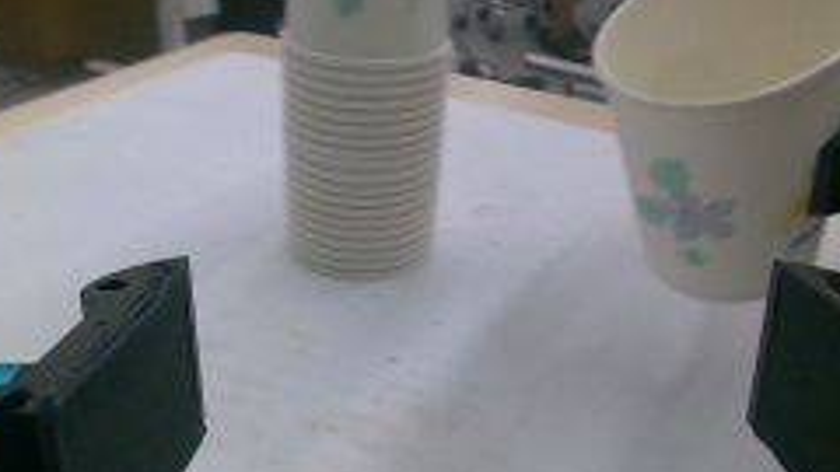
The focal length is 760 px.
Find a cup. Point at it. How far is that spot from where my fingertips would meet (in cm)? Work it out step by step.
Where the fingertips would meet: at (474, 347), depth ≈ 11.4 cm
Cup: at (736, 47), depth ≈ 21.8 cm
Ahead = object depth - fingertip depth = 21.8 - 11.4 = 10.4 cm
Right of the fingertips ≈ 8.5 cm
Down from the fingertips ≈ -8.0 cm
Straight-line distance = sqrt(ahead^2 + right^2 + down^2) = sqrt(10.4^2 + 8.5^2 + (-8.0)^2) = 15.6 cm
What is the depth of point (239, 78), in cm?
58.8
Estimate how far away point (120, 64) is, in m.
2.467
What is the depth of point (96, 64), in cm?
240.1
